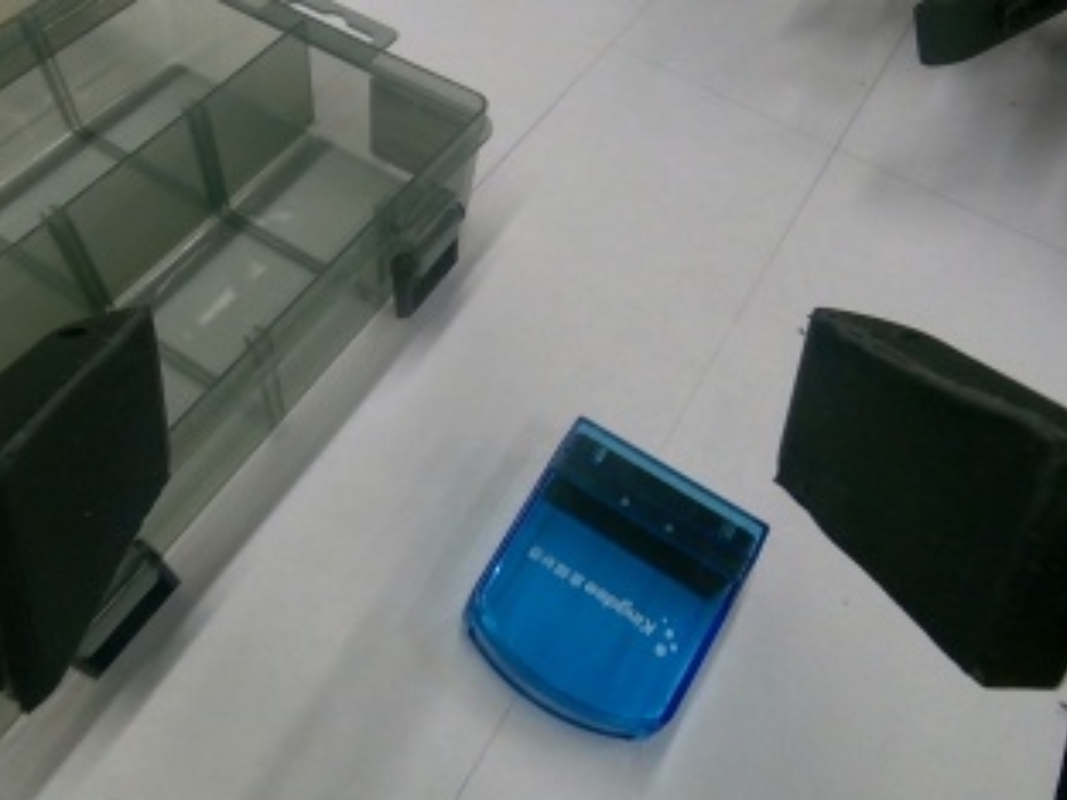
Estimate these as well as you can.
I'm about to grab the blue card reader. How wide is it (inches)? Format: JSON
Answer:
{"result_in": 1.9}
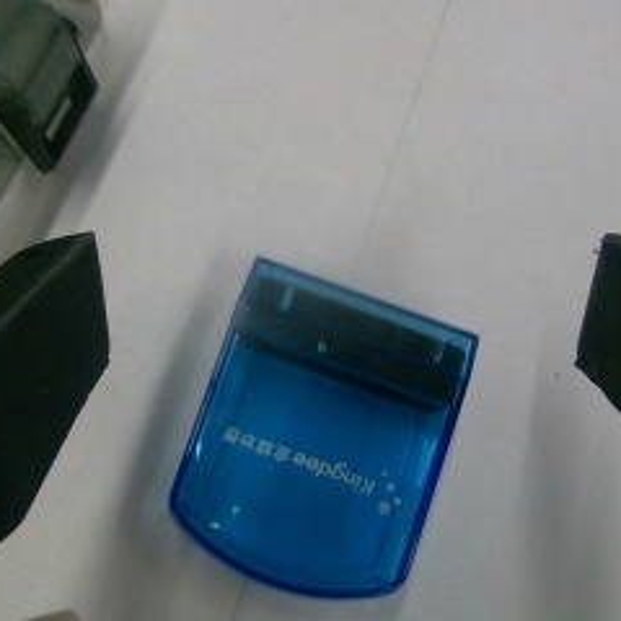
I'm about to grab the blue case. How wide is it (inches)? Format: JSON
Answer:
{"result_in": 1.9}
